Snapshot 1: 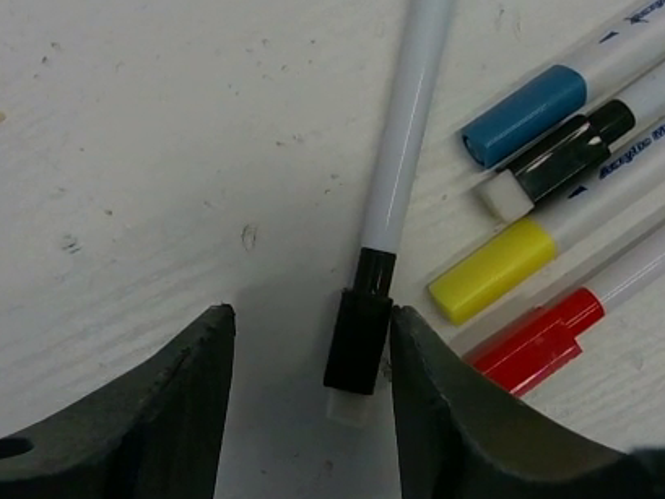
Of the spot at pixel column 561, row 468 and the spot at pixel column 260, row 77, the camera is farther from the spot at pixel column 260, row 77.
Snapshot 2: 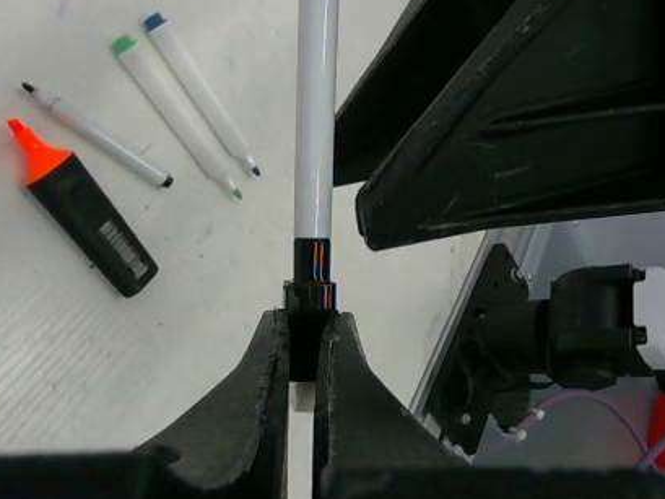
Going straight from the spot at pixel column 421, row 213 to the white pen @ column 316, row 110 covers 1.4 inches.
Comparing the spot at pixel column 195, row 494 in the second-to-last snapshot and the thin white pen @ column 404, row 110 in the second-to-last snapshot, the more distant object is the thin white pen @ column 404, row 110 in the second-to-last snapshot.
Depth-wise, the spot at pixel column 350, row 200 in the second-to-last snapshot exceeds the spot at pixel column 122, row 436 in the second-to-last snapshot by 3.0 inches.
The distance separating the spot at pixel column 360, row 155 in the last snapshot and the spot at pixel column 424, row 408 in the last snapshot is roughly 14.1 inches.
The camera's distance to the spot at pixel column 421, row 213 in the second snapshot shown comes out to 5.8 inches.
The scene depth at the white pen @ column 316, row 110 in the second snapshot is 5.8 inches.
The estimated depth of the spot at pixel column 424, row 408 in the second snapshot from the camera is 19.8 inches.
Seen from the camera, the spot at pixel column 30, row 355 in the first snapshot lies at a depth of 6.3 inches.
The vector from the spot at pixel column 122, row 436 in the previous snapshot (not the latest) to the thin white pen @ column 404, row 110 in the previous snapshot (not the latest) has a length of 4.1 inches.
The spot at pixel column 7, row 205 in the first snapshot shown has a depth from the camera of 6.3 inches.
